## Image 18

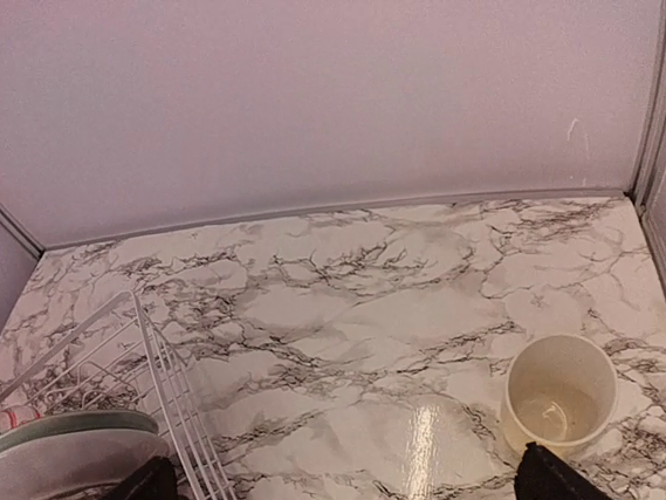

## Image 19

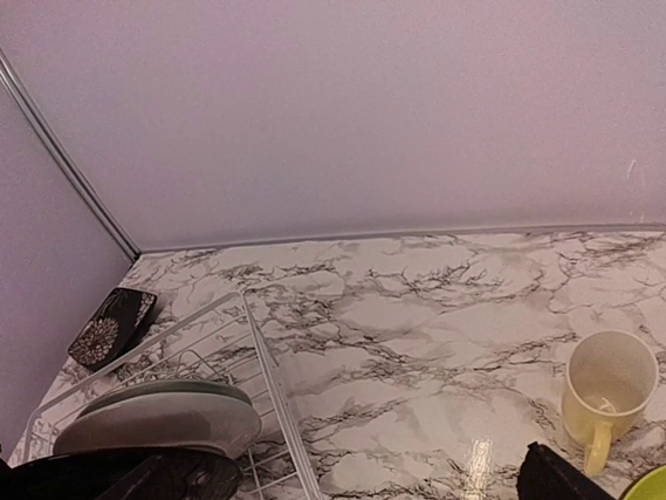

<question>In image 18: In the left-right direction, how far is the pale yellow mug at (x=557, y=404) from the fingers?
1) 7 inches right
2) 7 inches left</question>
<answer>1</answer>
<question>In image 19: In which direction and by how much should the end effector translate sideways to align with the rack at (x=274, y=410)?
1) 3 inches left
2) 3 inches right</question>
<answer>1</answer>
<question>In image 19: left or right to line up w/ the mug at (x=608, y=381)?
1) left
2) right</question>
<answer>2</answer>
